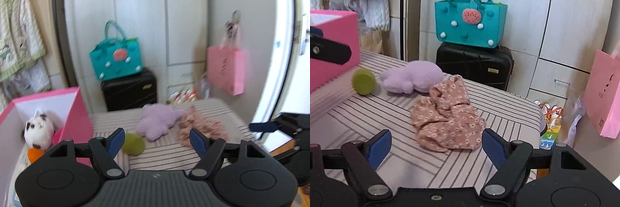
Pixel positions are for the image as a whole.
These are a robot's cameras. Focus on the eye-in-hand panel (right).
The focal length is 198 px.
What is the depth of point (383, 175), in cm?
18.8
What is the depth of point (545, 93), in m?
1.018
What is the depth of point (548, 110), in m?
1.005
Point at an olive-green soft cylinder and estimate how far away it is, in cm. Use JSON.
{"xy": [363, 81], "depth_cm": 29.6}
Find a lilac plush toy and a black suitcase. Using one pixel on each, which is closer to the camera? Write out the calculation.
Lilac plush toy: at (412, 77), depth ≈ 30.7 cm
Black suitcase: at (474, 66), depth ≈ 88.2 cm
Depths: 30.7 < 88.2
Closer to the camera: lilac plush toy
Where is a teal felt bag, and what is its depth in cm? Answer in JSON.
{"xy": [470, 24], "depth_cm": 83.6}
